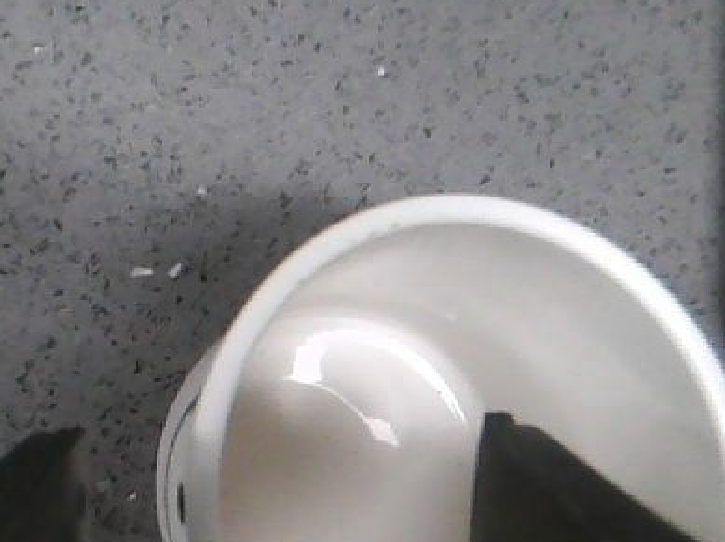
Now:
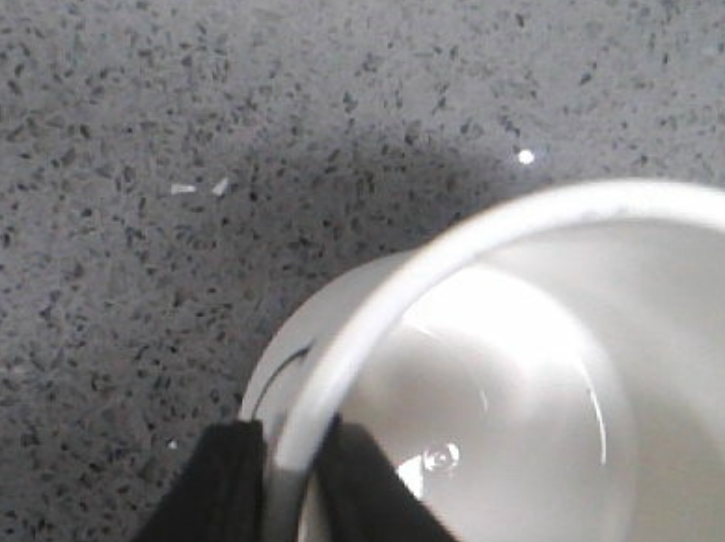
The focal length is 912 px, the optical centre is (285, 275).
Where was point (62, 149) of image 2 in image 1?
[38, 240]
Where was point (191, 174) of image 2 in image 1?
[149, 259]
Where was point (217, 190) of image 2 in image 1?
[171, 273]
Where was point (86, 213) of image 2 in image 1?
[58, 293]
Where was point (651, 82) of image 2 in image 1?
[540, 182]
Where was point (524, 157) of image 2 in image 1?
hidden
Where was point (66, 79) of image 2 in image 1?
[42, 181]
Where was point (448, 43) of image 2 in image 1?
[367, 151]
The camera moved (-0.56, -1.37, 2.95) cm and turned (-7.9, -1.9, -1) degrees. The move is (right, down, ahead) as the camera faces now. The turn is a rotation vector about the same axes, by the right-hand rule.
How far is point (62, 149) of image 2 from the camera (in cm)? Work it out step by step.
Same point in image 1: (38, 240)
Lens distortion: small
Corrected for the turn = (38, 240) rotated by (7.9, 1.9, 1) degrees = (68, 109)
Disparity in y = 109 - 149 = -40 px
Pixels from centre = 109 - 275 = -166 px
Depth = (focal length * move down - pixels from centre * move ahead) / disparity = (912 * (-1.37) - (-166) * 2.95) / (-40) = (-1249.44 - (-489.7)) / (-40) = -759.74 / (-40) = 19.0 cm
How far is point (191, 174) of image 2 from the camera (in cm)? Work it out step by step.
Same point in image 1: (149, 259)
Lens distortion: small
Corrected for the turn = (149, 259) rotated by (7.9, 1.9, 1) degrees = (180, 130)
Disparity in y = 130 - 174 = -44 px
Pixels from centre = 130 - 275 = -145 px
Depth = (focal length * move down - pixels from centre * move ahead) / disparity = (912 * (-1.37) - (-145) * 2.95) / (-44) = (-1249.44 - (-427.75)) / (-44) = -821.69 / (-44) = 18.7 cm
